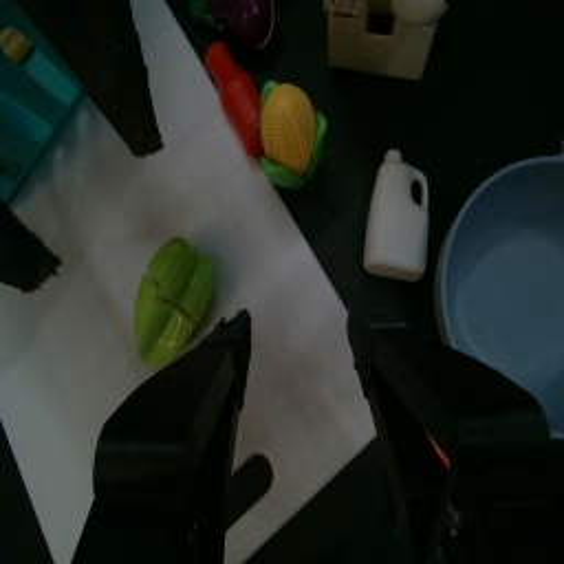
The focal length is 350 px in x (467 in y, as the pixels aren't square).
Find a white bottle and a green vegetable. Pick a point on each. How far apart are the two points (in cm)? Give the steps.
White bottle: at (399, 214), depth ~ 23.4 cm
Green vegetable: at (172, 298), depth ~ 23.4 cm
Offset across the image ~ 15.9 cm
Depth offset = 23.4 - 23.4 = 0.0 cm
Distance = sqrt(offset across the image**2 + depth offset**2) = sqrt(15.9**2 + 0.0**2) = 15.9 cm
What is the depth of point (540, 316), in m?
0.23
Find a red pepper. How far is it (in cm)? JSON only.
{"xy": [230, 89], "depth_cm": 26.2}
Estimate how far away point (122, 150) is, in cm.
29.4
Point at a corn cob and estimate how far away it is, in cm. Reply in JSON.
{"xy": [287, 126], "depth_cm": 21.6}
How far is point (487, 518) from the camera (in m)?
0.07
